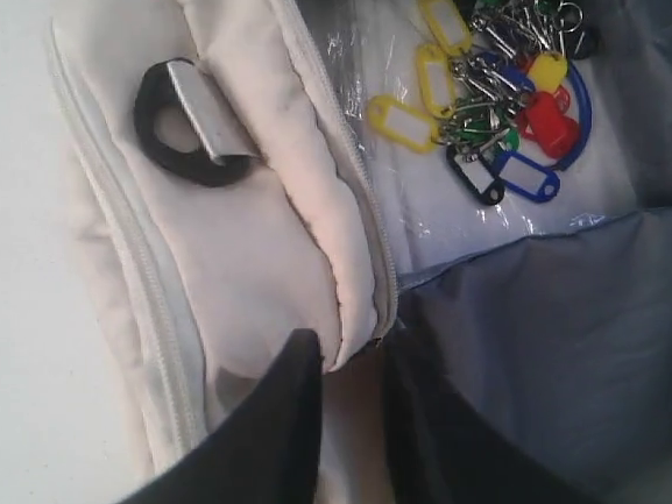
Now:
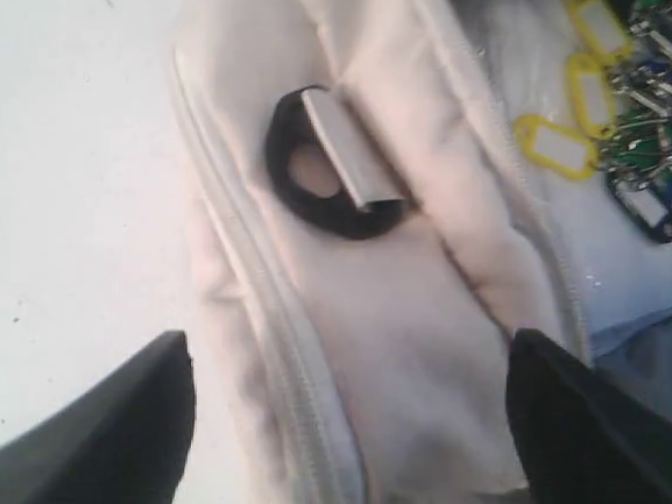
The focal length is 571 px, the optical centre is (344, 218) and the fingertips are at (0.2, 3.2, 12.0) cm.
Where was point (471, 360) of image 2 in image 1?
[299, 279]
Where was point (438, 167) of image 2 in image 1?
[281, 129]
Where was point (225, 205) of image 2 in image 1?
[95, 155]
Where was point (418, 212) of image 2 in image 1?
[265, 166]
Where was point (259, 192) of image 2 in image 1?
[126, 146]
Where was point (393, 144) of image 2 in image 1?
[246, 110]
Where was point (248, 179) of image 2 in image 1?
[117, 135]
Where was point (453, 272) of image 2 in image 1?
[291, 214]
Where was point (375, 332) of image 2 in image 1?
[221, 257]
